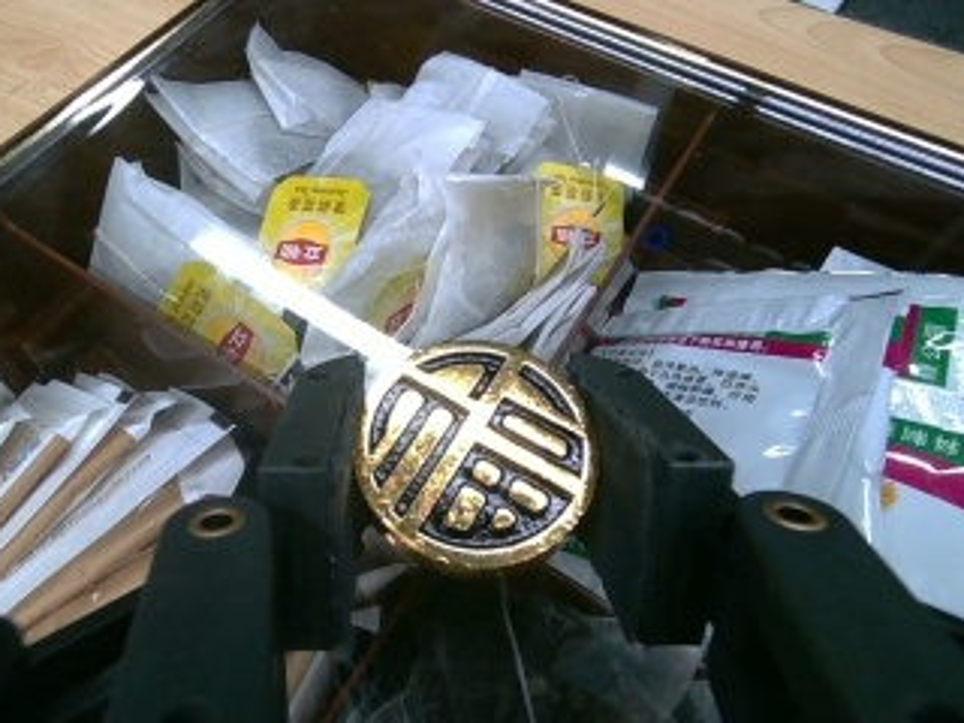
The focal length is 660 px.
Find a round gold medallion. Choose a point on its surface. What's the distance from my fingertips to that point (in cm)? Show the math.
Where the fingertips would meet: pixel (460, 399), depth ≈ 11.2 cm
Round gold medallion: pixel (474, 450), depth ≈ 8.7 cm
Ahead = object depth - fingertip depth = 8.7 - 11.2 = -2.5 cm
Right of the fingertips ≈ 0.0 cm
Down from the fingertips ≈ 0.5 cm
Distance = √(ahead² + right² + down²) = √((-2.5)² + 0.0² + 0.5²) = 2.5 cm
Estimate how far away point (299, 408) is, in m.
0.085
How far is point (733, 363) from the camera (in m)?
0.142
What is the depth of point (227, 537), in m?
0.065
